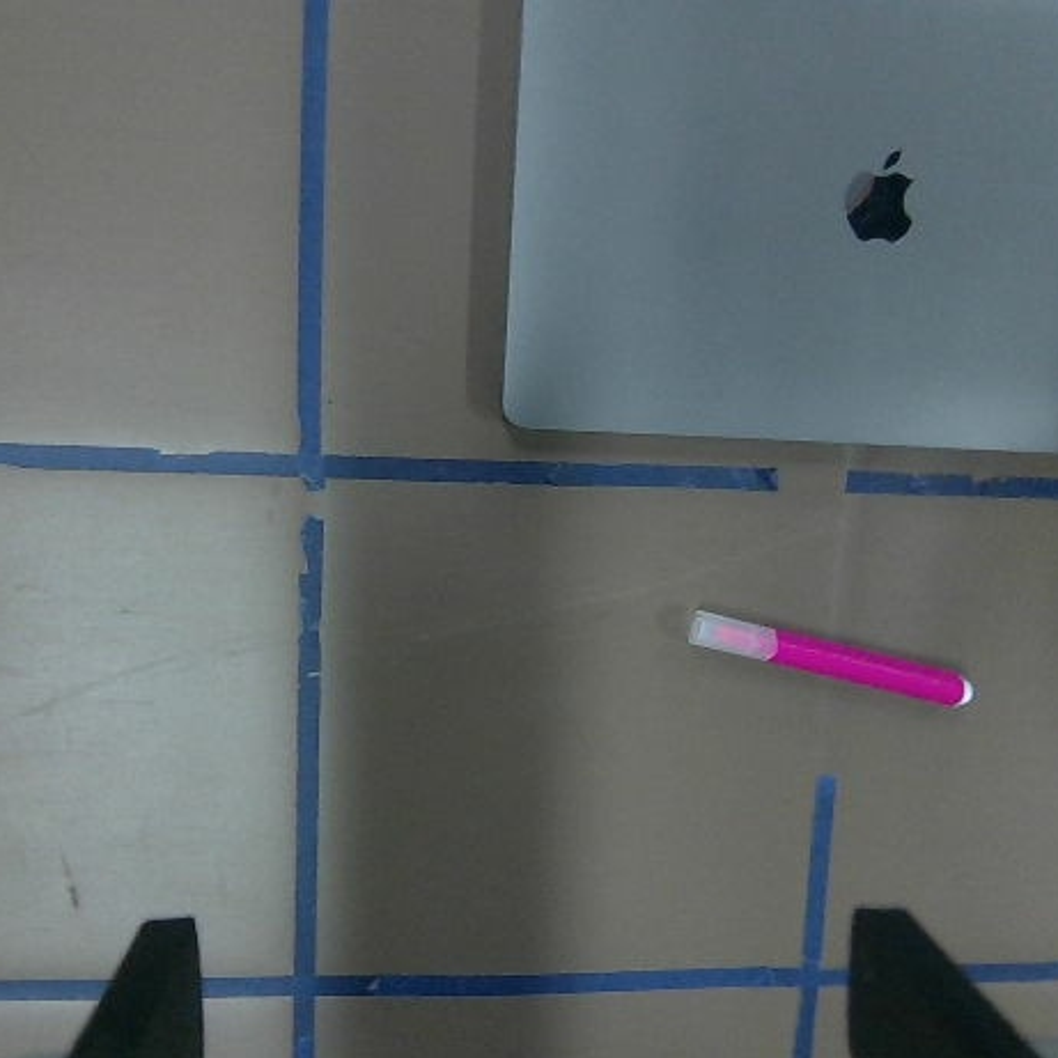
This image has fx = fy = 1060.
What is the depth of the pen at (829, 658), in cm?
49.2
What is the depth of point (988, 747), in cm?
49.4
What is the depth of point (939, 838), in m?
0.499
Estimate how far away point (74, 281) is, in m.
0.436
